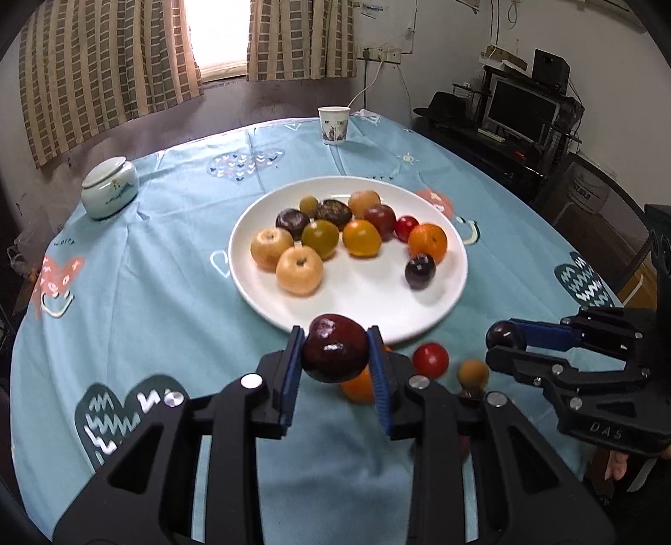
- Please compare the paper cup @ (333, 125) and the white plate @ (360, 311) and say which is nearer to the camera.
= white plate
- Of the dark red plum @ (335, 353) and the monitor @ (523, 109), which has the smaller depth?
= dark red plum
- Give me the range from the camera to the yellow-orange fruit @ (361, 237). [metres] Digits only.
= 0.270
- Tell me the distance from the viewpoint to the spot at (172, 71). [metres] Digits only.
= 0.597
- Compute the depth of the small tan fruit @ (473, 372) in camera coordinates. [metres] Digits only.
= 0.181
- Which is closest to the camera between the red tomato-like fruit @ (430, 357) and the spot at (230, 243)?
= red tomato-like fruit @ (430, 357)
